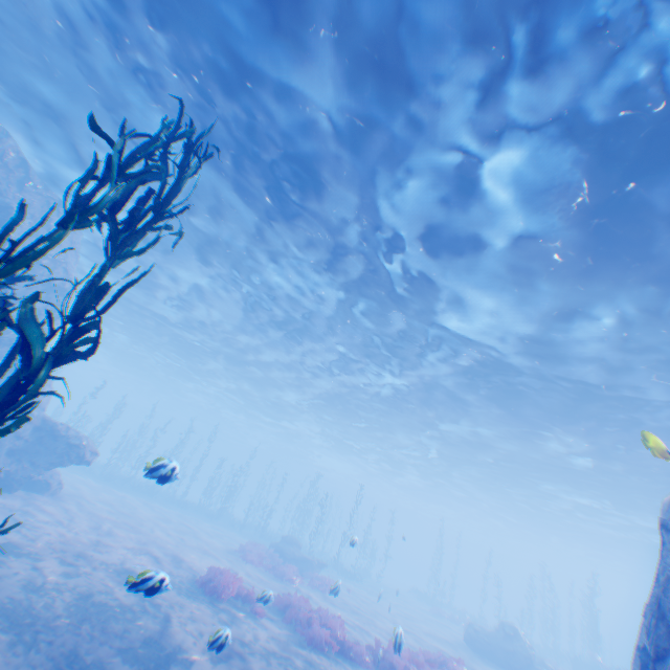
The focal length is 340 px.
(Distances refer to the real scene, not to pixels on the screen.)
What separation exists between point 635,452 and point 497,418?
24.2 feet

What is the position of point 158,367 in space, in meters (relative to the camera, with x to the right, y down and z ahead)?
(-23.04, 4.31, 43.75)

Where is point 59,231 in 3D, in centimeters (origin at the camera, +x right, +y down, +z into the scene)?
(-293, -110, 356)

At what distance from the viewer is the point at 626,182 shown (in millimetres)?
8273

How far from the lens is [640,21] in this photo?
609 centimetres

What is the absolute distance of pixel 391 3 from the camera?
7.02 meters

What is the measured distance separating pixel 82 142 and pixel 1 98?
3155 mm

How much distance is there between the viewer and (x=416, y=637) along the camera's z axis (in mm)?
18000

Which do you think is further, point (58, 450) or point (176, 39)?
point (58, 450)

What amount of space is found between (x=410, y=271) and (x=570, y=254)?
5.20 metres

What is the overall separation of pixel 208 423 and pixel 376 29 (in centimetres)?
7570

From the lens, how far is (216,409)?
5531 cm

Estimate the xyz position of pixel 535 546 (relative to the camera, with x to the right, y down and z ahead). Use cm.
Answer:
(3667, 3878, 6128)

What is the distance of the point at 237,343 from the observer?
26688mm

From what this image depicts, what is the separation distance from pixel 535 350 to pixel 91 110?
65.2 feet

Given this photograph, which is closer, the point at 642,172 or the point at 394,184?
the point at 642,172

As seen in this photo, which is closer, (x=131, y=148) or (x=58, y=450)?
(x=131, y=148)

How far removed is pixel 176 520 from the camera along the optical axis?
77.8 feet

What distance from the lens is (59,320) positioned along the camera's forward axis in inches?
720

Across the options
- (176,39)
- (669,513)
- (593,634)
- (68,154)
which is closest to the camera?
(669,513)

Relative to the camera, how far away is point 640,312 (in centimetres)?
1130

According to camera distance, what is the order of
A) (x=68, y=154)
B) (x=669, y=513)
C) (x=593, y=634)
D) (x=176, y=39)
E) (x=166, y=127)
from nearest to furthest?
(x=166, y=127)
(x=669, y=513)
(x=176, y=39)
(x=68, y=154)
(x=593, y=634)

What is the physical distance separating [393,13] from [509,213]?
582cm
